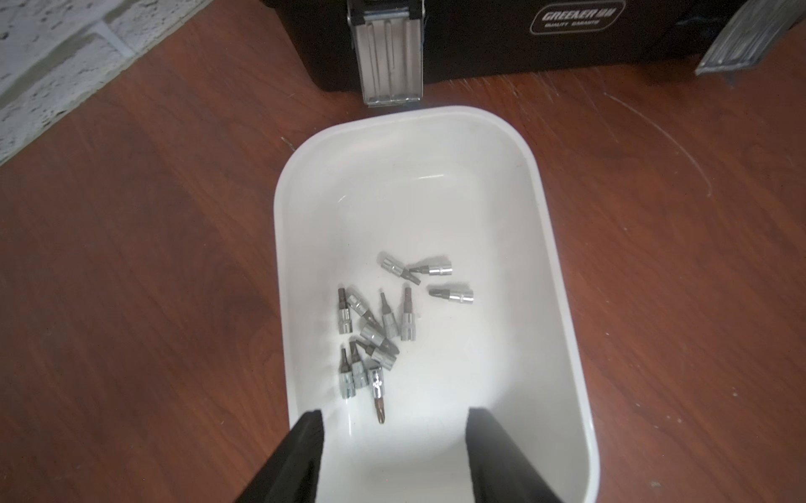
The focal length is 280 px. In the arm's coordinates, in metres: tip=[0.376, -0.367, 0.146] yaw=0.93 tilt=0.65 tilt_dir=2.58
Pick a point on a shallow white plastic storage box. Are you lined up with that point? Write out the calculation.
Shallow white plastic storage box: pixel (419, 208)
Spot straight below the gripper: (407, 355)
Gap right in the picture ≈ 0.011 m
Gap up in the picture ≈ 0.113 m
Picture right, in the arm's axes = (cos(yaw), sin(yaw)) = (cos(0.93), sin(0.93)) = (0.598, 0.802)
Picture up, in the arm's axes = (-sin(yaw), cos(yaw)) = (-0.802, 0.598)
Move = gap right × picture right + gap up × picture up = 0.011 × (0.598, 0.802) + 0.113 × (-0.802, 0.598) = (-0.084, 0.076) m
New position = tip + move = (0.376, -0.367) + (-0.084, 0.076) = (0.292, -0.291) m
Length of the move = √((-0.084)² + 0.076²) = 0.113 m
Lined up (within 0.02 m)? 0.113 ≥ 0.02, so no
